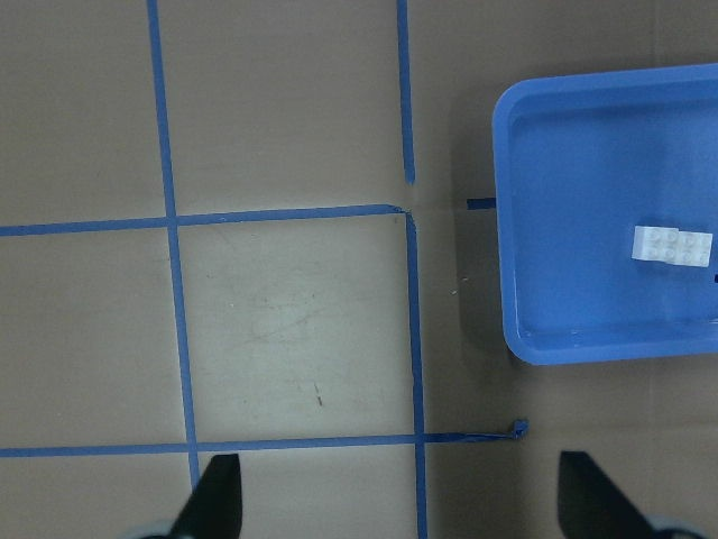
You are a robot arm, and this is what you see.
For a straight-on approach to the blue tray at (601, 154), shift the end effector 22 centimeters right and 13 centimeters up.
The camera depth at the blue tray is 51 centimeters.
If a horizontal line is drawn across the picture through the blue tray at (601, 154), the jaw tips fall below it.
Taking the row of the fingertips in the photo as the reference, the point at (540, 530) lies below it.
